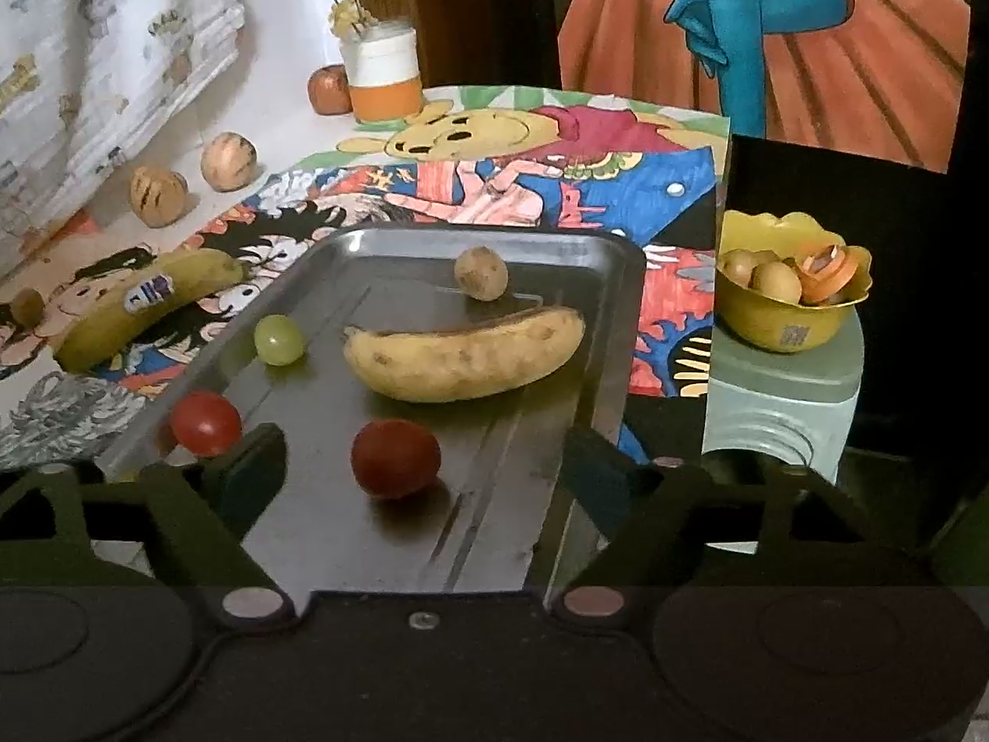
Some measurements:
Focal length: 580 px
> To get the dark red tomato at (395, 456) to the metal tray at (611, 304), which way does it have to go in the frame: down or up?
up
> In the wrist camera image, does the metal tray at (611, 304) need to be moved right or left to be at the stickered banana at (145, 304)?
left
> Ignoring horizontal offset, is the dark red tomato at (395, 456) down or up from the stickered banana at (145, 304) in the frame?
down
> I'm trying to figure out the layout here. Is the small brown round fruit at (482, 272) on the left or the right of the stickered banana at (145, 304) in the photo?
right
> Going by the photo, to move the dark red tomato at (395, 456) to where the metal tray at (611, 304) is, would you go right or left?
right
